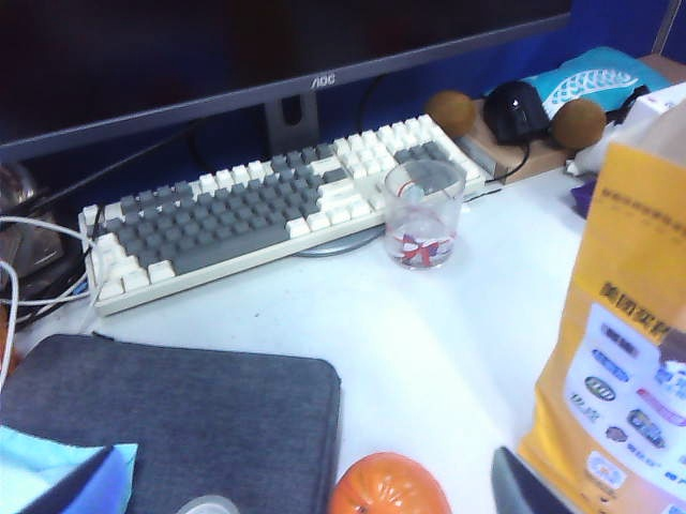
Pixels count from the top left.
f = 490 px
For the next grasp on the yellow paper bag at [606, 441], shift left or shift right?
Right.

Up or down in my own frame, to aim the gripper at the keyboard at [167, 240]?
Down.

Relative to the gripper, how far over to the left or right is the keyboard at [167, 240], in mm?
Left: 184 millimeters.

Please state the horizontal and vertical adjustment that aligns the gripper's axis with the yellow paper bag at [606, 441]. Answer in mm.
Right: 142 millimeters, down: 131 millimeters.

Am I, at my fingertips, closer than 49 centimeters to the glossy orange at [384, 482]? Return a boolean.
True

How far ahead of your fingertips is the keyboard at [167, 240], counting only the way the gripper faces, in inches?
15.0 inches.

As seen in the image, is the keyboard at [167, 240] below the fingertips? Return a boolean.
False.

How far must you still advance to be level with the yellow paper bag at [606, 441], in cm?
11.6 centimeters.

